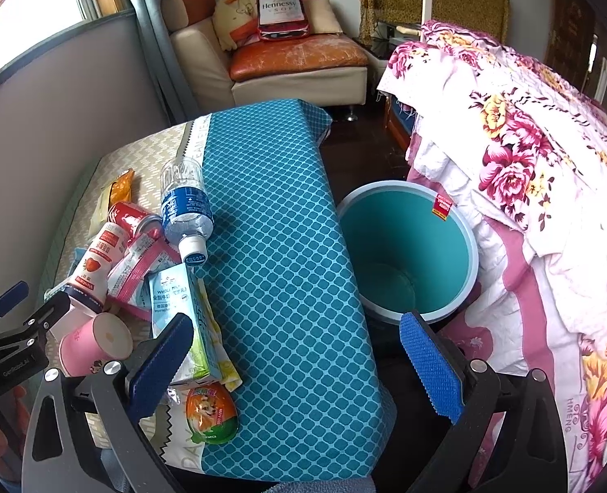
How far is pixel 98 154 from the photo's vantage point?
56.9 centimetres

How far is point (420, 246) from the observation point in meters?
0.464

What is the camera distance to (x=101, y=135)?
1.875 feet

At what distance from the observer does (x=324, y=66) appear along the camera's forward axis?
0.913m

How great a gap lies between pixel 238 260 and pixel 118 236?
0.155 metres

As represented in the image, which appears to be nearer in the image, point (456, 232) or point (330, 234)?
point (330, 234)

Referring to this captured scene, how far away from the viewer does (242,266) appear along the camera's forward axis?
281mm

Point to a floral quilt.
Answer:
(517, 152)

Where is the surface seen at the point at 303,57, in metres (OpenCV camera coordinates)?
(0.007, -0.849, 0.899)

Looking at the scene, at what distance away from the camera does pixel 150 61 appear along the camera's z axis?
710 millimetres

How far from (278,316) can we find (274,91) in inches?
42.76

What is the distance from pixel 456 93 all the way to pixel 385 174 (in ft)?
2.210

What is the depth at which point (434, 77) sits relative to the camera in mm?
436

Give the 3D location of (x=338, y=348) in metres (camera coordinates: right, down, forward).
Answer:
(0.034, 0.098, 0.226)

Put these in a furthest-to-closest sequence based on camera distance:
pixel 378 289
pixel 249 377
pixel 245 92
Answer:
pixel 245 92 → pixel 378 289 → pixel 249 377

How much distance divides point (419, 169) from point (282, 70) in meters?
0.790

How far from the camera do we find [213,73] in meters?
0.872

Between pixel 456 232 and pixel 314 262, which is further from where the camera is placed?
pixel 456 232
